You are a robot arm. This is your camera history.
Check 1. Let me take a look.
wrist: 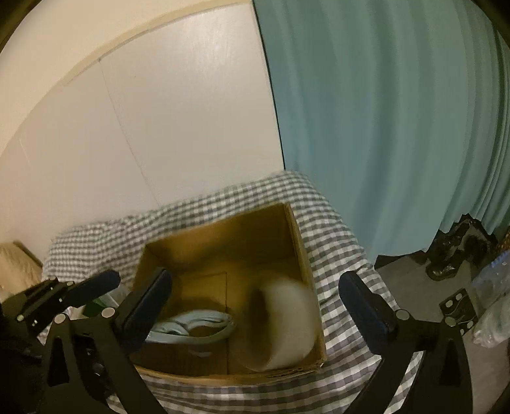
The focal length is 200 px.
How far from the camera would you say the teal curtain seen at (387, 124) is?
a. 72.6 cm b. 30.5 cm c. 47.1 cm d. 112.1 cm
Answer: c
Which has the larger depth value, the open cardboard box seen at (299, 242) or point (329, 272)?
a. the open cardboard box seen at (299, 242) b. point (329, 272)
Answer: b
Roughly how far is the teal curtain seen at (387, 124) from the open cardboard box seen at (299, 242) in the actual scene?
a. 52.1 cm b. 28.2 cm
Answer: a
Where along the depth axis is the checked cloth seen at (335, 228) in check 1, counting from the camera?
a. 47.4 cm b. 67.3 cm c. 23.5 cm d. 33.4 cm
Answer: d
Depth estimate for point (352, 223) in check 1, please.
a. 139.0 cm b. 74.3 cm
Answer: b
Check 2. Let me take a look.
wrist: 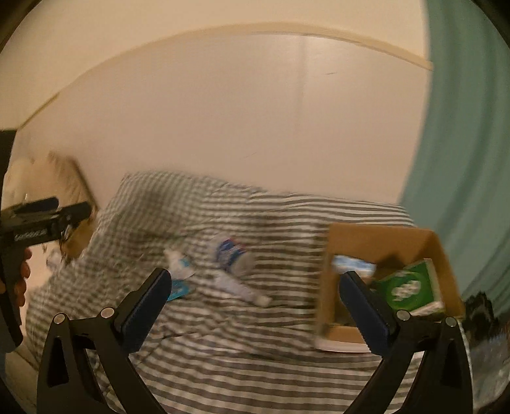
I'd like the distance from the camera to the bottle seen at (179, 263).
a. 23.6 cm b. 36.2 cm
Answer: b
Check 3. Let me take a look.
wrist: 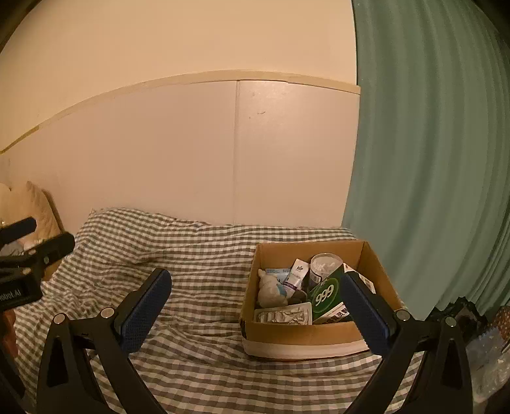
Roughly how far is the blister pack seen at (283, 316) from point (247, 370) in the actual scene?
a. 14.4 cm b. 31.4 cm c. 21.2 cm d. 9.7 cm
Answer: d
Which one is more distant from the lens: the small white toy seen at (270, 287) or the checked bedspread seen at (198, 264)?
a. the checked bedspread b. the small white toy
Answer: a
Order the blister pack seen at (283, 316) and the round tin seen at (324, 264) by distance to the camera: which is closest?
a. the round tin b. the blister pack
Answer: b
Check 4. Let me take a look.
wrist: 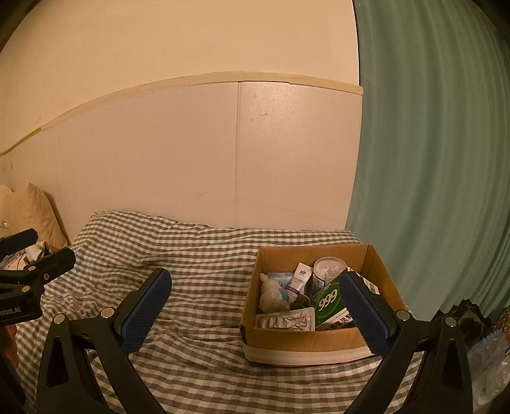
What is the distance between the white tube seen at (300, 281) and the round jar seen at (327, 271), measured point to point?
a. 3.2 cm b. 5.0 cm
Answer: b
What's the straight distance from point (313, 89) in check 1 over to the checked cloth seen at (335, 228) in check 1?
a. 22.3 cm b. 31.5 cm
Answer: b
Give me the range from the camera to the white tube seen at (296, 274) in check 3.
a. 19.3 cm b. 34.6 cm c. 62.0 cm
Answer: b
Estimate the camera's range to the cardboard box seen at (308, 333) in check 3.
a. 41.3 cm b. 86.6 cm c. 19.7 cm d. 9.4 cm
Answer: c
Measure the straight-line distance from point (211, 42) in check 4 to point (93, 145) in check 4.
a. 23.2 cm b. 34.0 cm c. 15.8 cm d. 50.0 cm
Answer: d
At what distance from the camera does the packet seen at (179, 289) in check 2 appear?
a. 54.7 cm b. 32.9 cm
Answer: b
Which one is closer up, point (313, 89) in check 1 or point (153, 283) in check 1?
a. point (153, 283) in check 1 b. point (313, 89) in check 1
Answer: a
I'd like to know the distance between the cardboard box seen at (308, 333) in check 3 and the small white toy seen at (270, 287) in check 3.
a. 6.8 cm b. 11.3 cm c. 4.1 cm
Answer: b
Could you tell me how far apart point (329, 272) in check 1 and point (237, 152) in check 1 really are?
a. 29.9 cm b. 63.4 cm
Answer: a
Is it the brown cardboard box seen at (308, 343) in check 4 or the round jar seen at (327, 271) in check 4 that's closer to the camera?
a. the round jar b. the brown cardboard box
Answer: b
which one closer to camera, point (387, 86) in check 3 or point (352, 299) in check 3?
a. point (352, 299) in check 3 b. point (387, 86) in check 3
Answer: a
